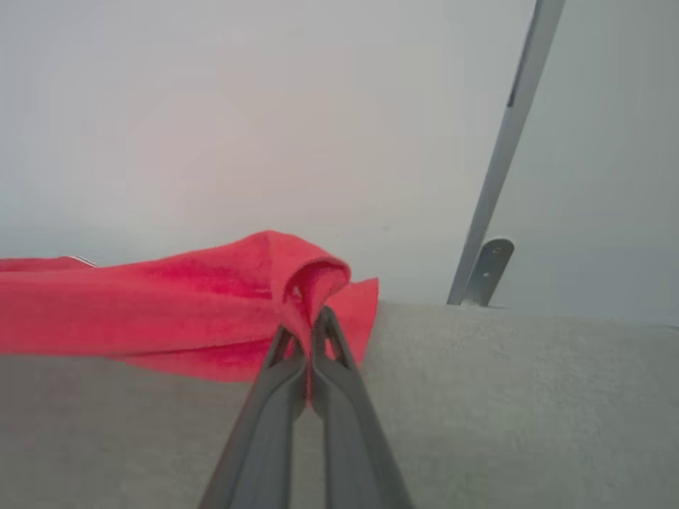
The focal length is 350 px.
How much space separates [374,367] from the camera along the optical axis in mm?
271

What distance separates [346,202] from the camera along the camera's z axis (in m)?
0.46

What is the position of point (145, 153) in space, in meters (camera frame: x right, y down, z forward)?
(-0.246, -0.128, 0.419)

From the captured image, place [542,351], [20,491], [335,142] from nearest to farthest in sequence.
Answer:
[20,491], [542,351], [335,142]

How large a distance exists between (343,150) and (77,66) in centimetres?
30.3

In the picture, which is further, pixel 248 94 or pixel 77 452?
pixel 248 94

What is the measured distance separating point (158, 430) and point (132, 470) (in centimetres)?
2.7

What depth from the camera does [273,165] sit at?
427 mm

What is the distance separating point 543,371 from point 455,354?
0.07 meters

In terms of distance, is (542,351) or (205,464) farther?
(542,351)

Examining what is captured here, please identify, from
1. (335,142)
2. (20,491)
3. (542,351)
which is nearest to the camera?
(20,491)

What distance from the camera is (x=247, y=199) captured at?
0.47 m

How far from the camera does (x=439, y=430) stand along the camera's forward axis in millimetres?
238

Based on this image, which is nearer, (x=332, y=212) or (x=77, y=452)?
(x=77, y=452)

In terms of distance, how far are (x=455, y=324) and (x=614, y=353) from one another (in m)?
0.12

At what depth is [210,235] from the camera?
19.87 inches

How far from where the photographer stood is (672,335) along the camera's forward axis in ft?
1.04

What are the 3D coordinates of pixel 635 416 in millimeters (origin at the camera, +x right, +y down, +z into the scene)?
(207, 114, 256)

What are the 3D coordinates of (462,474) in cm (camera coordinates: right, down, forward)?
(7.5, 13.5, 22.0)

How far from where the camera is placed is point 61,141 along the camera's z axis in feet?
1.34

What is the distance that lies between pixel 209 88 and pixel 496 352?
37.3cm

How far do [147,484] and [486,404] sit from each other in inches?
9.04

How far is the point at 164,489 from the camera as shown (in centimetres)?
19.9
